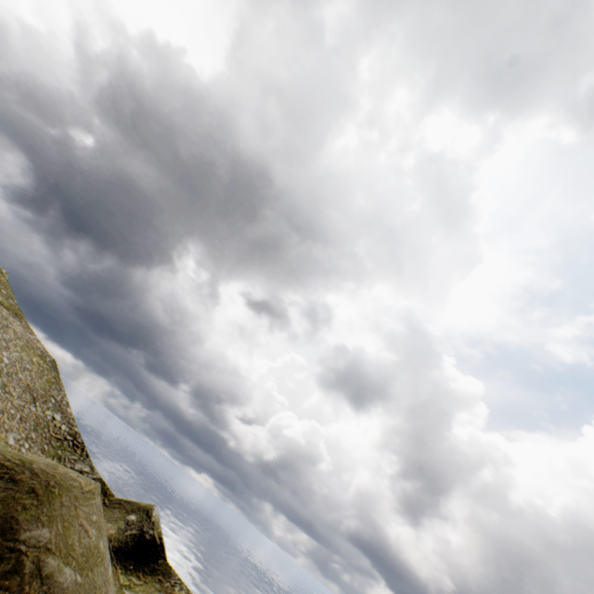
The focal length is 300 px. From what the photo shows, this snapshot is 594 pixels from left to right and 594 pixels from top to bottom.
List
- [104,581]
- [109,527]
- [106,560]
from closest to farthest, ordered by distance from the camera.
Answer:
1. [104,581]
2. [106,560]
3. [109,527]

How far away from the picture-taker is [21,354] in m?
40.4

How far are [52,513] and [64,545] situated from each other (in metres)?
1.61

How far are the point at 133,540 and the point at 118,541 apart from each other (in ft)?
5.50

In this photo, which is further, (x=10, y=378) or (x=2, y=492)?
(x=10, y=378)

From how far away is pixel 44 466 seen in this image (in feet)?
57.4

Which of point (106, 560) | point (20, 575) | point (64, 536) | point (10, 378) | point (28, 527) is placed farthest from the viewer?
point (10, 378)

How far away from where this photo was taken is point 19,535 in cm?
1313

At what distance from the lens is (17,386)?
35781 mm

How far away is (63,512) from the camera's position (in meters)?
15.6

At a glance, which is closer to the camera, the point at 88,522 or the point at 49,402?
the point at 88,522

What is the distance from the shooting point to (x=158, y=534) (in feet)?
108

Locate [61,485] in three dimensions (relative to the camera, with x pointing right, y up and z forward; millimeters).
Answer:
(-13083, -10503, 16516)

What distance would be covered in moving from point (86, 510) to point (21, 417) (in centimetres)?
2598

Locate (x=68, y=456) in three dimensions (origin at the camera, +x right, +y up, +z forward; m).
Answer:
(-28.36, -19.73, 36.81)

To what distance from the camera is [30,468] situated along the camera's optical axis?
16.5m

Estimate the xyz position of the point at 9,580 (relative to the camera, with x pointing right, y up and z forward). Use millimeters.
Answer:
(-11538, -11389, 11930)

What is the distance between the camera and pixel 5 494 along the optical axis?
46.3ft

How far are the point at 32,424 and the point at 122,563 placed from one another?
1916cm

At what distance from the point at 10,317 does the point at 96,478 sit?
3115cm

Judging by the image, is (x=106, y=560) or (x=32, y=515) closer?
(x=32, y=515)

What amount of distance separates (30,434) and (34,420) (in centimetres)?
230

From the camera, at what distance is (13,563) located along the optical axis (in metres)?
12.4
